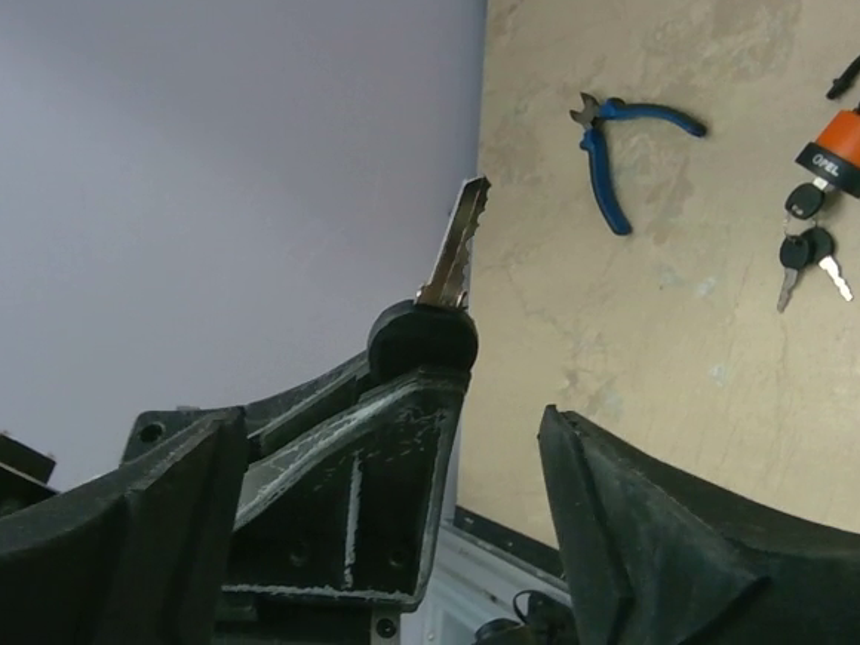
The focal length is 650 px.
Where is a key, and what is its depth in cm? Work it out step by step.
Pixel: (817, 236)
Opposite edges: (813, 226), (845, 300)
Apparent size = sqrt((845 - 813)^2 + (300 - 226)^2) = 81 px
Real size: about 5.2 cm
Distance = focal length * real size / apparent size = 650 * 5.2 / 81 = 41.7 cm
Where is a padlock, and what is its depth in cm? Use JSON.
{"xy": [856, 147], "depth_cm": 39.7}
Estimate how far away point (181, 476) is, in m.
0.105
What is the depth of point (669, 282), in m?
0.536
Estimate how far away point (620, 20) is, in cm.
61.2
